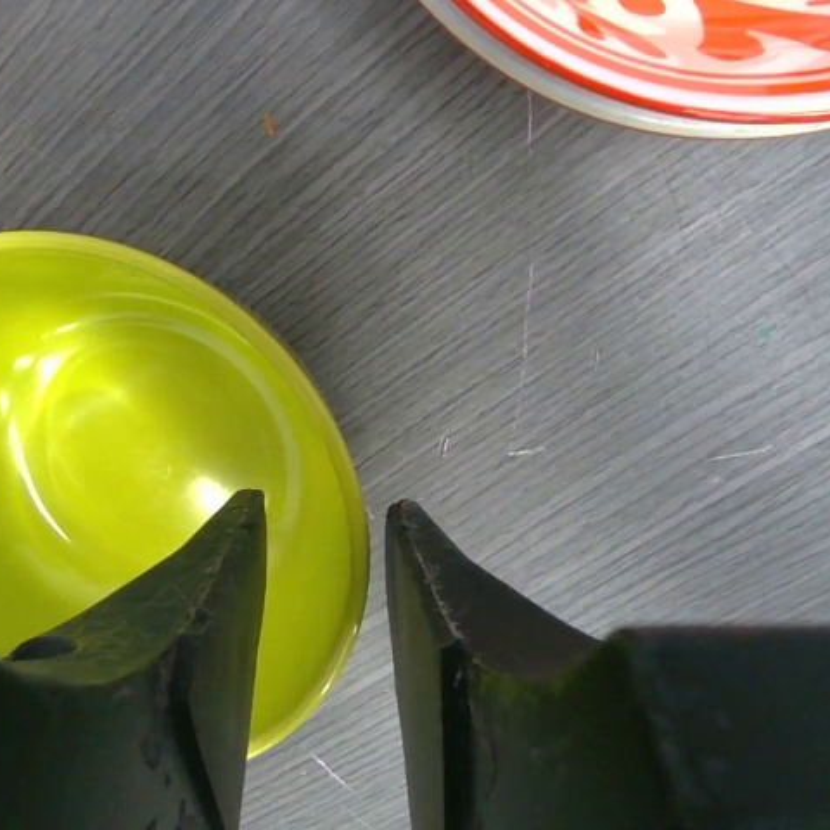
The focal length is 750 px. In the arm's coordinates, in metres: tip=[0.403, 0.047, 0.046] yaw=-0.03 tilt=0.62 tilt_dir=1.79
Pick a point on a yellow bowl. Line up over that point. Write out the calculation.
Yellow bowl: at (49, 396)
Where the gripper would land: (333, 495)
Gap right in the image ≈ -0.071 m
Gap up in the image ≈ 0.016 m
Image right, in the arm's axes = (cos(yaw), sin(yaw)) = (cos(-0.03), sin(-0.03)) = (1.000, -0.030)
Image up, in the arm's axes = (-sin(yaw), cos(yaw)) = (0.030, 1.000)
Move = gap right × image right + gap up × image up = -0.071 × (1.000, -0.030) + 0.016 × (0.030, 1.000) = (-0.071, 0.018) m
Target = tip + move = (0.403, 0.047) + (-0.071, 0.018) = (0.332, 0.065) m
Distance to move = √((-0.071)² + 0.018²) = 0.073 m
Lined up before moving (within 0.02 m)? 0.073 ≥ 0.02, so no
